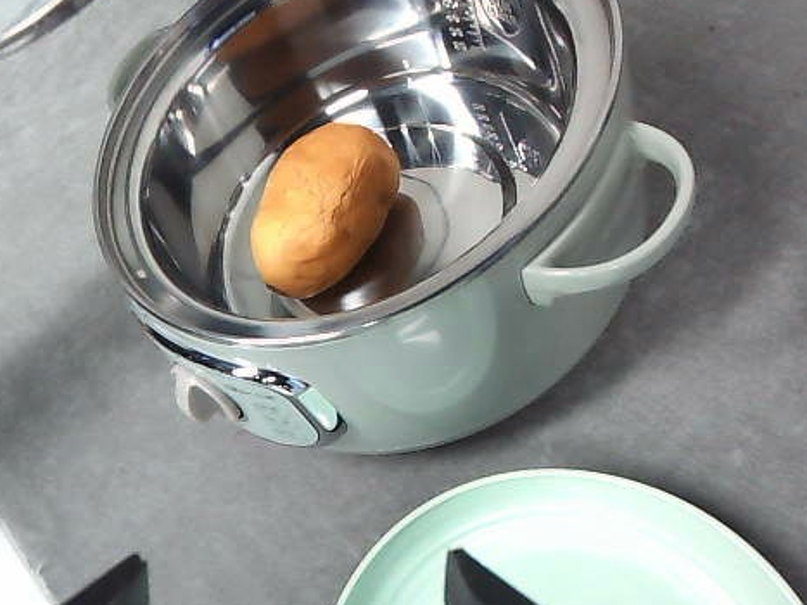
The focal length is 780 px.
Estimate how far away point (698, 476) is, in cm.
34.5
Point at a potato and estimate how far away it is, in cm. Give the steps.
Location: (330, 191)
Edge pixels: (280, 291), (362, 128)
Apparent size = sqrt((362 - 280)**2 + (291 - 128)**2) = 182 px
True size ~ 8.7 cm
Distance from the camera = focal length * true size / apparent size = 780 * 8.7 / 182 = 37.3 cm
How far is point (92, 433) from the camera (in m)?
0.495
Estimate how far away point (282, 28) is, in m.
0.407
